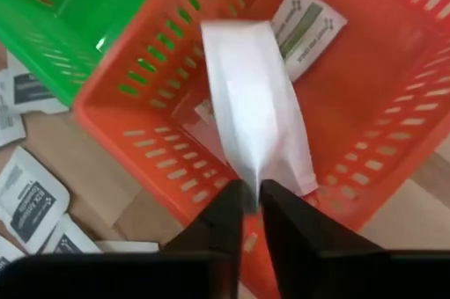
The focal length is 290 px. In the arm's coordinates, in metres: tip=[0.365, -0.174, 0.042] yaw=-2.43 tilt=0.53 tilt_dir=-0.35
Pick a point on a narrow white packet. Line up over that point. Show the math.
Narrow white packet: at (27, 197)
Where the gripper would land: (271, 184)
Gap right in the image: about -0.162 m
Gap up in the image: about -0.011 m
Image right, in the arm's axes = (cos(yaw), sin(yaw)) = (cos(-2.43), sin(-2.43)) = (-0.757, -0.653)
Image up, in the arm's axes = (-sin(yaw), cos(yaw)) = (0.653, -0.757)
Move = gap right * image right + gap up * image up = -0.162 * (-0.757, -0.653) + (-0.011) * (0.653, -0.757) = (0.115, 0.114) m
Goal = tip + move = (0.365, -0.174) + (0.115, 0.114) = (0.480, -0.060) m
Length of the move = sqrt(0.115^2 + 0.114^2) = 0.162 m
Lined up before moving (within 0.02 m)? 0.162 >= 0.02, so no
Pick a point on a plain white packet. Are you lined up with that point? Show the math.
Plain white packet: at (261, 126)
Where the gripper would land: (271, 184)
Gap right in the image: about 0.002 m
Gap up in the image: about 0.025 m
Image right, in the arm's axes = (cos(yaw), sin(yaw)) = (cos(-2.43), sin(-2.43)) = (-0.757, -0.653)
Image up, in the arm's axes = (-sin(yaw), cos(yaw)) = (0.653, -0.757)
Move = gap right * image right + gap up * image up = 0.002 * (-0.757, -0.653) + 0.025 * (0.653, -0.757) = (0.015, -0.020) m
Goal = tip + move = (0.365, -0.174) + (0.015, -0.020) = (0.380, -0.194) m
Length of the move = sqrt(0.015^2 + (-0.020)^2) = 0.025 m
Lined up (within 0.02 m)? 0.025 >= 0.02, so no
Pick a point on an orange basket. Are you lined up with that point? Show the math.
Orange basket: at (409, 67)
Where the gripper would land: (271, 184)
Gap right in the image: about 0.069 m
Gap up in the image: about 0.058 m
Image right, in the arm's axes = (cos(yaw), sin(yaw)) = (cos(-2.43), sin(-2.43)) = (-0.757, -0.653)
Image up, in the arm's axes = (-sin(yaw), cos(yaw)) = (0.653, -0.757)
Move = gap right * image right + gap up * image up = 0.069 * (-0.757, -0.653) + 0.058 * (0.653, -0.757) = (-0.014, -0.089) m
Goal = tip + move = (0.365, -0.174) + (-0.014, -0.089) = (0.351, -0.263) m
Length of the move = sqrt((-0.014)^2 + (-0.089)^2) = 0.090 m
Lined up (within 0.02 m)? 0.090 >= 0.02, so no
